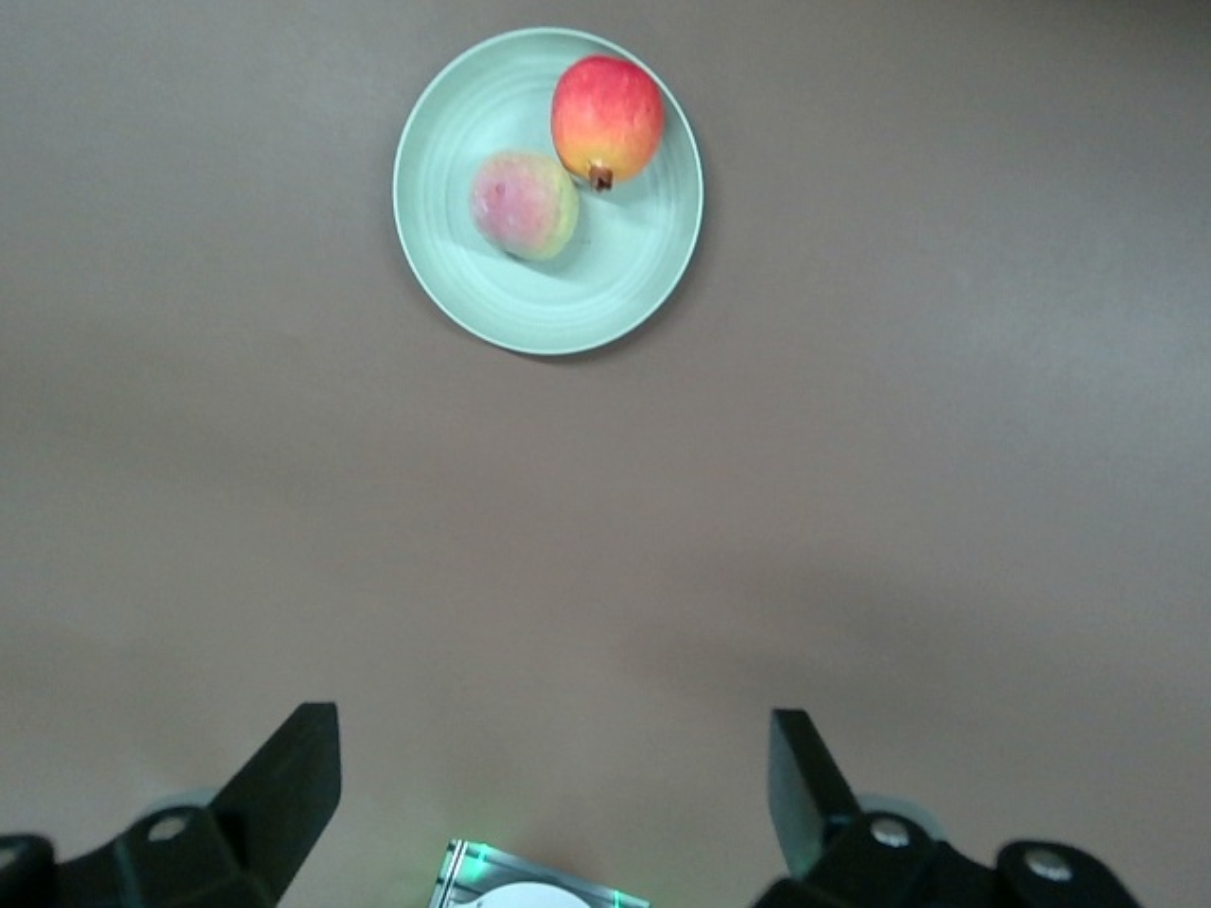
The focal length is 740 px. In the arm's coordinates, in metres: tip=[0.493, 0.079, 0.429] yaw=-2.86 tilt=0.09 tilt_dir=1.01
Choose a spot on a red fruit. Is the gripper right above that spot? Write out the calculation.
Red fruit: pixel (608, 108)
Going straight down, the gripper lands at: (626, 437)
Offset right in the picture ≈ -0.006 m
Offset up in the picture ≈ 0.227 m
Picture right, in the arm's axes = (cos(yaw), sin(yaw)) = (cos(-2.86), sin(-2.86)) = (-0.961, -0.278)
Picture up, in the arm's axes = (-sin(yaw), cos(yaw)) = (0.278, -0.961)
Move = offset right × picture right + offset up × picture up = -0.006 × (-0.961, -0.278) + 0.227 × (0.278, -0.961) = (0.069, -0.216) m
New position = tip + move = (0.493, 0.079) + (0.069, -0.216) = (0.562, -0.137) m
Distance to move = √(0.069² + (-0.216)²) = 0.227 m
Lined up (within 0.02 m)? 0.227 ≥ 0.02, so no
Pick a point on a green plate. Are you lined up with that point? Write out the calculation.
Green plate: pixel (570, 303)
Going straight down, the gripper lands at: (626, 437)
Offset right in the picture ≈ -0.042 m
Offset up in the picture ≈ 0.105 m
Picture right, in the arm's axes = (cos(yaw), sin(yaw)) = (cos(-2.86), sin(-2.86)) = (-0.961, -0.278)
Picture up, in the arm's axes = (-sin(yaw), cos(yaw)) = (0.278, -0.961)
Move = offset right × picture right + offset up × picture up = -0.042 × (-0.961, -0.278) + 0.105 × (0.278, -0.961) = (0.070, -0.089) m
New position = tip + move = (0.493, 0.079) + (0.070, -0.089) = (0.563, -0.010) m
Distance to move = √(0.070² + (-0.089)²) = 0.113 m
Lined up (within 0.02 m)? 0.113 ≥ 0.02, so no
